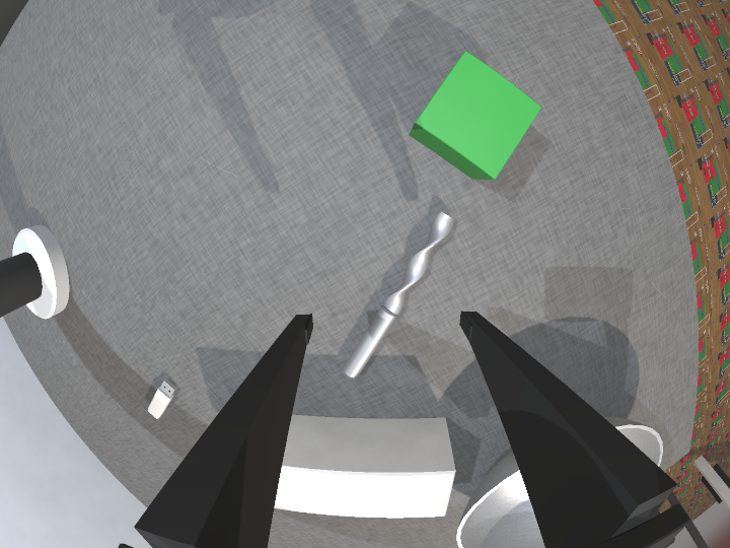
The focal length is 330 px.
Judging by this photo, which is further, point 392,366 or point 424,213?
point 392,366

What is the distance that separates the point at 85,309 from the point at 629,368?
1.552ft

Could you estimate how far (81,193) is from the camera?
0.646 feet

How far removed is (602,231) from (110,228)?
1.162 ft

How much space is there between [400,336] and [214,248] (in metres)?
0.134

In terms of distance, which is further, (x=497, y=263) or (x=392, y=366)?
(x=392, y=366)

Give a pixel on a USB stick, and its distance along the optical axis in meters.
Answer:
(161, 399), 0.234 meters

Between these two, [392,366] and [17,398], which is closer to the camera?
[392,366]

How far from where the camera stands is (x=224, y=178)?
7.41 inches

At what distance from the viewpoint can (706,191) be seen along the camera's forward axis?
34.63 inches

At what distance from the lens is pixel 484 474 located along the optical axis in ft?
0.795

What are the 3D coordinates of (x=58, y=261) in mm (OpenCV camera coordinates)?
(-272, -11, 207)

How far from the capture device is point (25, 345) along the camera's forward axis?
0.257 metres

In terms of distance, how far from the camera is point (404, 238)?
192mm

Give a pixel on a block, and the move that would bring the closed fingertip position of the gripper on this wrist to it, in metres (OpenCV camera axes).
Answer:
[476, 119], offset (0.039, -0.089, -0.020)

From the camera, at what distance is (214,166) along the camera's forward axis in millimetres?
187

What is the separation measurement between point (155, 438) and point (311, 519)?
180 millimetres

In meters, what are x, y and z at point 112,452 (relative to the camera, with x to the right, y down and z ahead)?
(-0.312, 0.219, 0.286)

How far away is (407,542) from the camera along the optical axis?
11.08 inches
